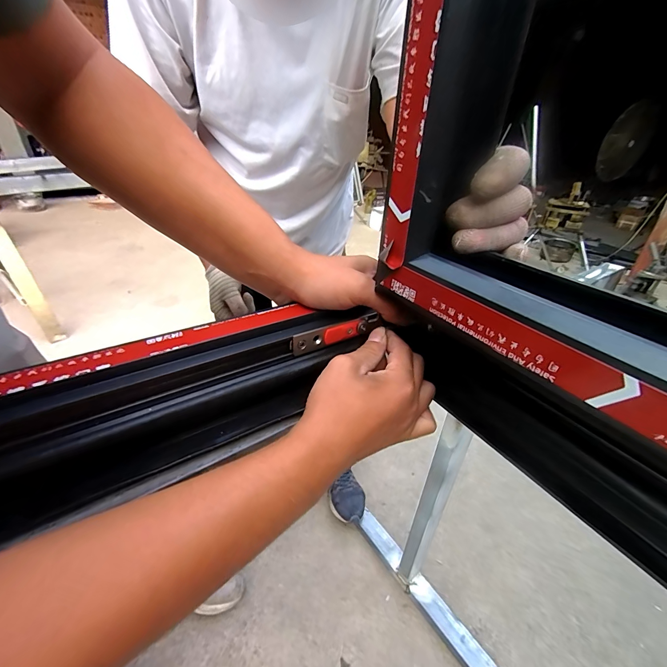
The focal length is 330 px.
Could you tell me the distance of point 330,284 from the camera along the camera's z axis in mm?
285

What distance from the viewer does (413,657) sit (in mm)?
809

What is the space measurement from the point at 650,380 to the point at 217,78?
636 millimetres

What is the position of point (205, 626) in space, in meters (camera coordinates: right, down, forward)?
(-0.324, 0.743, 0.834)

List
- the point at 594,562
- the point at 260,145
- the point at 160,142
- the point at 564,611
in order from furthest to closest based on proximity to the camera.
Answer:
the point at 594,562
the point at 564,611
the point at 260,145
the point at 160,142

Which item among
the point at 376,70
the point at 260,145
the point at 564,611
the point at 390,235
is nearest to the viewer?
the point at 390,235

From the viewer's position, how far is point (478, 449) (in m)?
1.356

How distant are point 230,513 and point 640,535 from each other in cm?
26.5

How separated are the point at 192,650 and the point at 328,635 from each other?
334mm

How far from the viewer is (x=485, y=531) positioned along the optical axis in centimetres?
107.7

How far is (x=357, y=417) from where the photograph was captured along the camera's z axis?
0.794 ft

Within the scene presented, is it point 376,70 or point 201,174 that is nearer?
point 201,174

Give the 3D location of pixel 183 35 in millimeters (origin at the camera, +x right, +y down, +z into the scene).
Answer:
(-218, -435, 480)

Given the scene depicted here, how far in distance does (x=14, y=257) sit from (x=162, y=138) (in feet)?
7.683

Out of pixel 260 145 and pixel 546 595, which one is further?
pixel 546 595

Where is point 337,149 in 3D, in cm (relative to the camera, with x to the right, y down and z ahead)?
(0.6, -31.3, 56.0)

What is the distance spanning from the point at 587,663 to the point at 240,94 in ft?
4.798

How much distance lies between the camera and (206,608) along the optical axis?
2.734 feet

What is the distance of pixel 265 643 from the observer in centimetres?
82.4

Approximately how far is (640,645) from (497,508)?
0.420 metres

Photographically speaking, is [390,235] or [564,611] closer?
[390,235]

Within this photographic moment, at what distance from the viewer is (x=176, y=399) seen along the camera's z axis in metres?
0.246

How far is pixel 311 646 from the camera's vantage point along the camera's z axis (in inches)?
32.51
